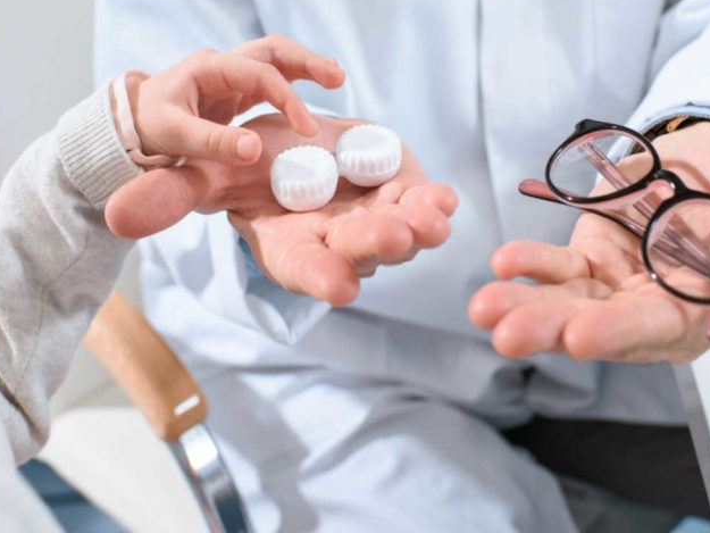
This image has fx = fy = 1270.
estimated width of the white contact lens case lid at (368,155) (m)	0.029
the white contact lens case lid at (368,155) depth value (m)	0.582
